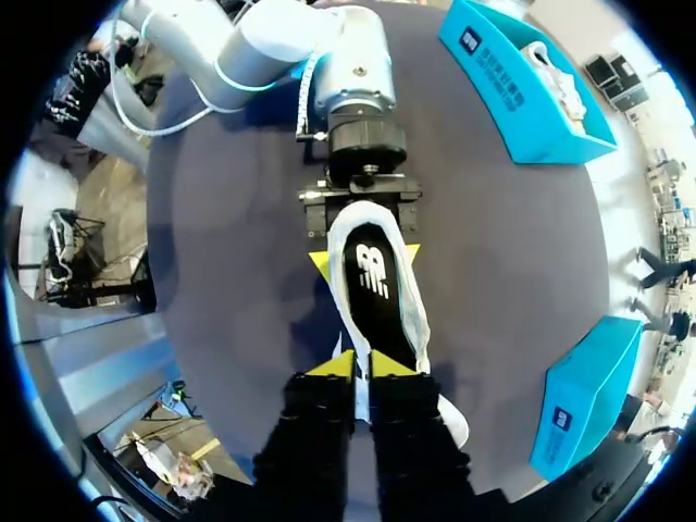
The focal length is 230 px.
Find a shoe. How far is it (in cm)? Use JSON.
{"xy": [373, 285], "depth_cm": 24.6}
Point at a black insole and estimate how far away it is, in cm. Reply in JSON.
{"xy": [368, 255], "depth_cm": 24.4}
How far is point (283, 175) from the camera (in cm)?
27.7
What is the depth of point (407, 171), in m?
0.291
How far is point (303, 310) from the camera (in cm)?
28.0
